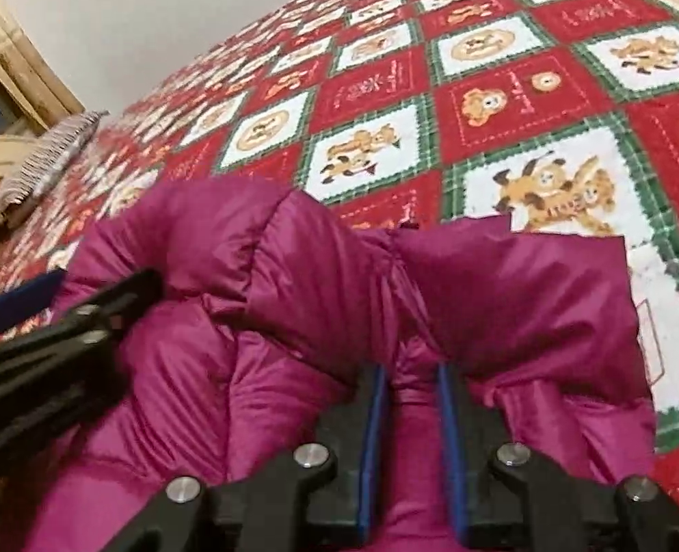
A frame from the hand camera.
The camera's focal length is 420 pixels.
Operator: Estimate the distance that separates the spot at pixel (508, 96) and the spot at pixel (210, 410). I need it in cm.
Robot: 21.6 centimetres.
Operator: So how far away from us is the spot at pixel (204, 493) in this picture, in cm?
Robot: 6.7 centimetres.
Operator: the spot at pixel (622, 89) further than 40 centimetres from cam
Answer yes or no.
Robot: No.
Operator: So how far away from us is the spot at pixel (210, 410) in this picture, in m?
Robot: 0.107 metres.
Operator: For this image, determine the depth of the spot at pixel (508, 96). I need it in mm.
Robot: 210 millimetres.
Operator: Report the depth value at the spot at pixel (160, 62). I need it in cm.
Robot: 188.0 centimetres.
